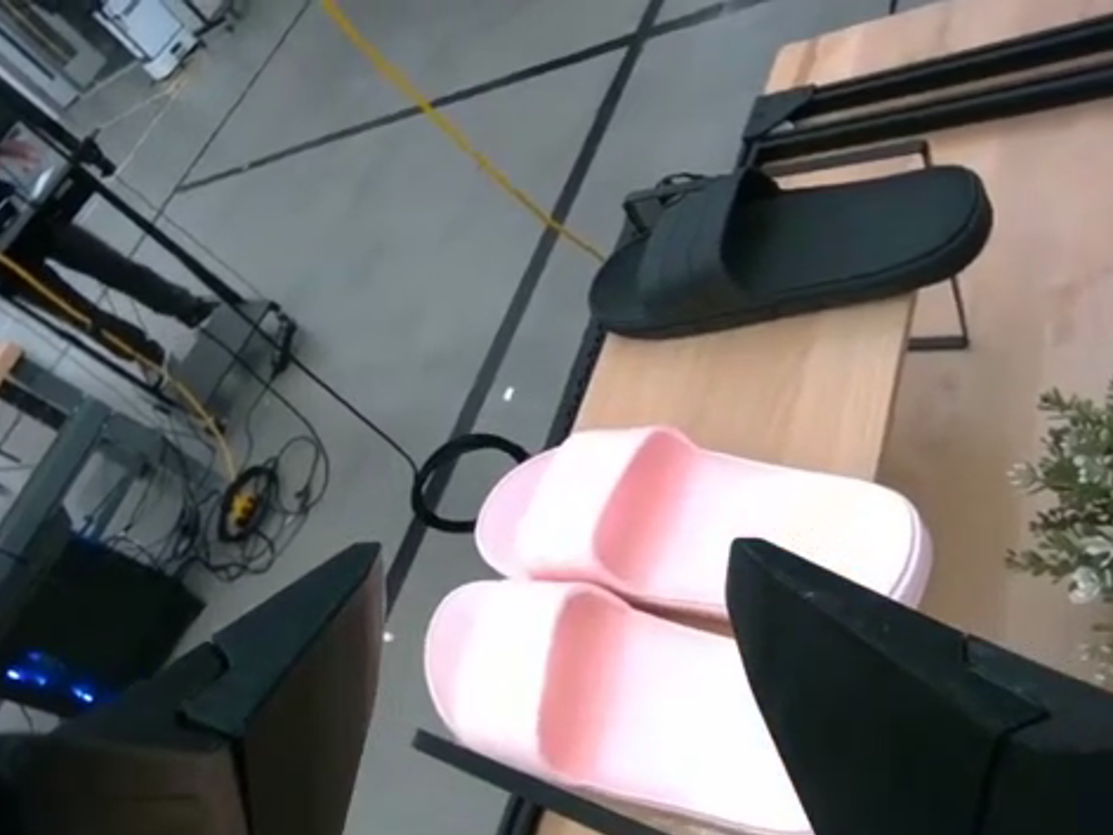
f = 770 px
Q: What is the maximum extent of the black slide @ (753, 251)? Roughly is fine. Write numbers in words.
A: Two hundred forty-one millimetres.
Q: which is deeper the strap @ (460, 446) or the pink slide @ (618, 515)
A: The strap.
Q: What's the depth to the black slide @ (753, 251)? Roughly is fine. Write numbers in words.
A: Four hundred ninety-three millimetres.
